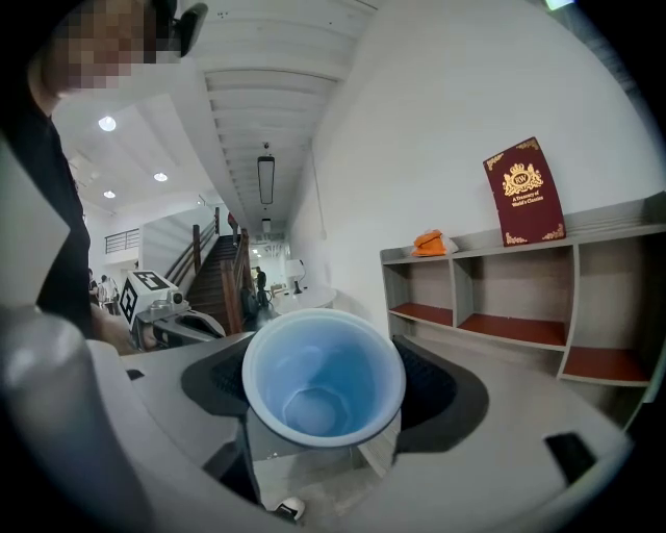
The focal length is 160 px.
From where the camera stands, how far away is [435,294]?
560 mm

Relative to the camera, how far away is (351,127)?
916mm

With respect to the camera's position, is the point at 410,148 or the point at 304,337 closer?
the point at 304,337

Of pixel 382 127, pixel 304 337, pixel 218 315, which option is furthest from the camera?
pixel 218 315

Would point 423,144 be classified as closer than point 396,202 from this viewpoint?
Yes

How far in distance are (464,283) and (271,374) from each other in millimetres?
546

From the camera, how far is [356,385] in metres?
0.086

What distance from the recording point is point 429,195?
52.8 centimetres

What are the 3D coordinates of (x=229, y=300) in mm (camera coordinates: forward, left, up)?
(2058, 1512, -557)

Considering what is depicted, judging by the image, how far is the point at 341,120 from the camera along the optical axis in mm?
1007

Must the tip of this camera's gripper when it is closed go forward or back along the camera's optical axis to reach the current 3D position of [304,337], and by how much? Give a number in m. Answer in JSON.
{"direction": "back", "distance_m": 0.018}

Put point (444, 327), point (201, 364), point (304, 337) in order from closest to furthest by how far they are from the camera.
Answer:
point (201, 364), point (304, 337), point (444, 327)

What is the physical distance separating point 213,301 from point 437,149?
4031 mm

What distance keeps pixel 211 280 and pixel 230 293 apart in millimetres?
1852

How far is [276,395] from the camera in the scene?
0.071m

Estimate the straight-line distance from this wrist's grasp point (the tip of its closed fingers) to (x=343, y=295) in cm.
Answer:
132.3

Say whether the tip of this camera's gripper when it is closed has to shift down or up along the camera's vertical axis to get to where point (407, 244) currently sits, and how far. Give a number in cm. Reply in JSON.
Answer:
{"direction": "up", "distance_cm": 13.9}

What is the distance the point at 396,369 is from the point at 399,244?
736 millimetres

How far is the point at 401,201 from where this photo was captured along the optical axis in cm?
66.9

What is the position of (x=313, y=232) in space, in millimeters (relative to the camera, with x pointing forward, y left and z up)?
(2040, 233, 399)

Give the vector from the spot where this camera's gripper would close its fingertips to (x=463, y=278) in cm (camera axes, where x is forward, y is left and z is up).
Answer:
(28.7, -40.9, 0.5)

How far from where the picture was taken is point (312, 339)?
91 millimetres

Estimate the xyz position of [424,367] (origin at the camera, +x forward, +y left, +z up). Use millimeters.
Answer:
(60, -44, -50)

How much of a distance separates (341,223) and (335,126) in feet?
2.881

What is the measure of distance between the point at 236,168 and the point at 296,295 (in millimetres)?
2026

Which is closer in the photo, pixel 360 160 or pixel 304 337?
pixel 304 337

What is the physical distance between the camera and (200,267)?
3.499 m
